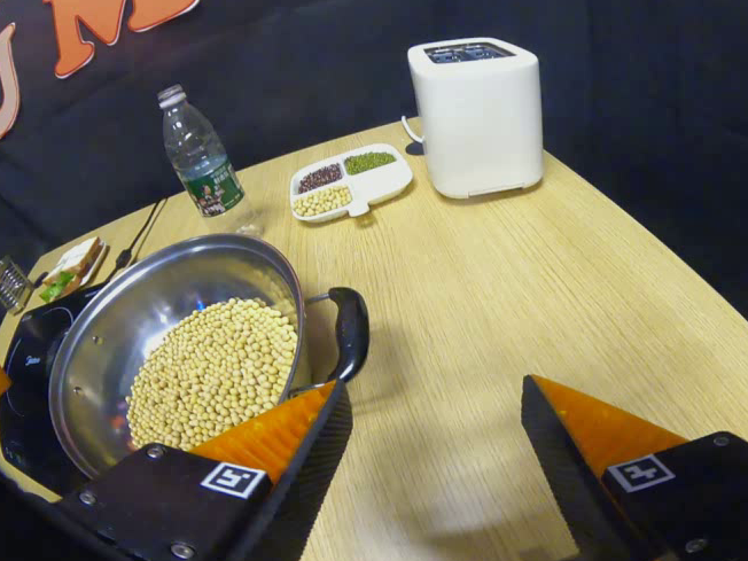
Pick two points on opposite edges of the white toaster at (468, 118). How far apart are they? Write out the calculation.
Real size ≈ 12.0 cm
Edge pixels: (420, 121), (542, 114)
Size in pixels = √((542 − 420)² + (121 − 114)²) = 122 px
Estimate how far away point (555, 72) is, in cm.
75.3
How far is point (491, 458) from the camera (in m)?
0.169
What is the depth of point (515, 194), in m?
0.391
